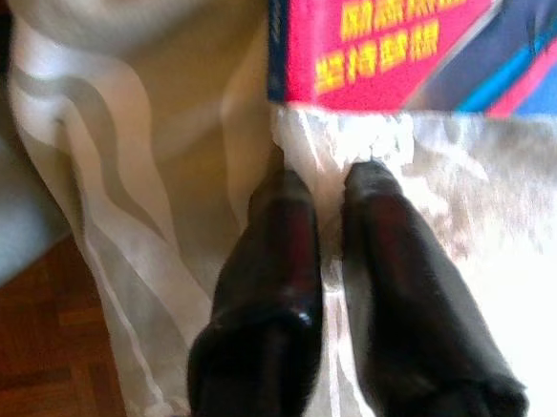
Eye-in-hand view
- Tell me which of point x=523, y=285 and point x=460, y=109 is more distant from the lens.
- Point x=523, y=285
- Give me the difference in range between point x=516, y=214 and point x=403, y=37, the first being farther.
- 1.2 in
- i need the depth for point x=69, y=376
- 33.1 in
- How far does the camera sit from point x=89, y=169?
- 3.9 in
